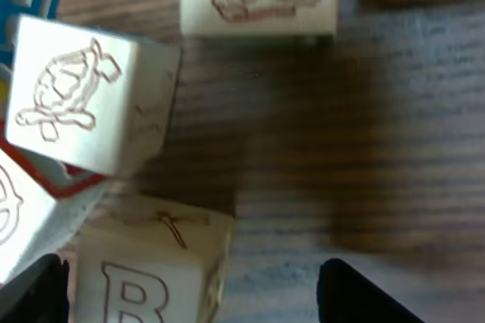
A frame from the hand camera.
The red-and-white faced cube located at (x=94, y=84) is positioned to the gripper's left.
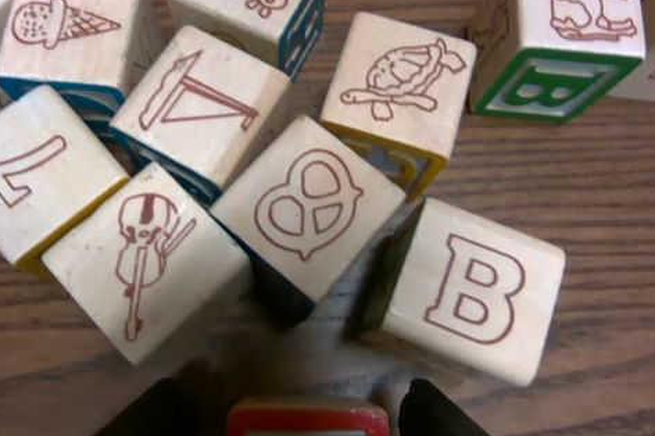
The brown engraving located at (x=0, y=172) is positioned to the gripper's left.
